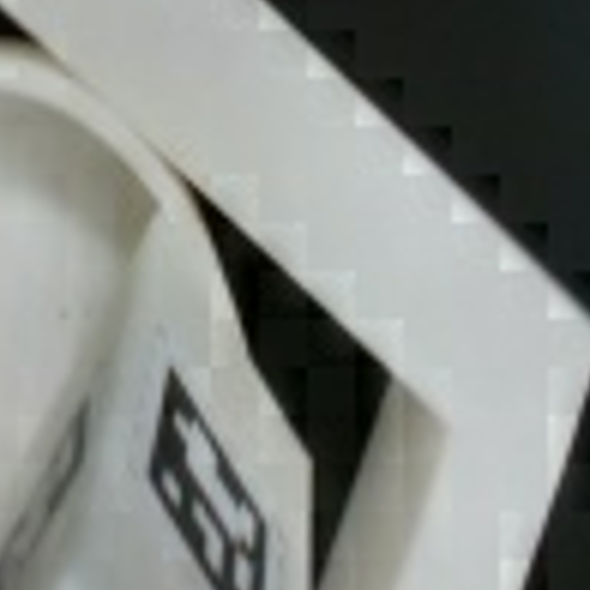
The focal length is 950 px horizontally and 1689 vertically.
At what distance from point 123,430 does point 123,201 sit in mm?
61

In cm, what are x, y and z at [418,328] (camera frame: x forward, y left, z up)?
(16.6, -2.1, -0.3)

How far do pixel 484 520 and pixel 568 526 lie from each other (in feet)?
0.143

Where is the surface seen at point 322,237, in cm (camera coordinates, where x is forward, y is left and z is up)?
(16.0, -0.4, 0.5)

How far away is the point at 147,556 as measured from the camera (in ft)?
0.350

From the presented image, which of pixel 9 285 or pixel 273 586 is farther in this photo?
pixel 9 285

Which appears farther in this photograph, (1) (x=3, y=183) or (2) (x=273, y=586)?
(1) (x=3, y=183)

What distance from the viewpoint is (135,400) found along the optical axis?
0.393 feet

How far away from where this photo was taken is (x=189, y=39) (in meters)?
0.151

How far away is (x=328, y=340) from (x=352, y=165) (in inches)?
1.47

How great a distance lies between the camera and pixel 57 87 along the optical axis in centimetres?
14.8

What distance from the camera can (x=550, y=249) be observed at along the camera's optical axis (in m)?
0.200

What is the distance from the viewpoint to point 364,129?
0.523 ft

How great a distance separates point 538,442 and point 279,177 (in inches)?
2.10

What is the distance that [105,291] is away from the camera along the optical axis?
0.573 feet

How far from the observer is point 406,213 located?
163 millimetres

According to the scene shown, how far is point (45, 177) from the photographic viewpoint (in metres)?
0.170

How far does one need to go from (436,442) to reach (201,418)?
2.11 inches

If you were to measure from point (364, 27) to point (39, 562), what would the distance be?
0.102 metres

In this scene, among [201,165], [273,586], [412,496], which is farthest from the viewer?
[412,496]

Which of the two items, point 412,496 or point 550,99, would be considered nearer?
point 412,496

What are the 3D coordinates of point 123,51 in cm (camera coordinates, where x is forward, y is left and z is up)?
(14.9, 2.7, 2.2)

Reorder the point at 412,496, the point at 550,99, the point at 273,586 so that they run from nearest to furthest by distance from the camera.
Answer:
the point at 273,586, the point at 412,496, the point at 550,99
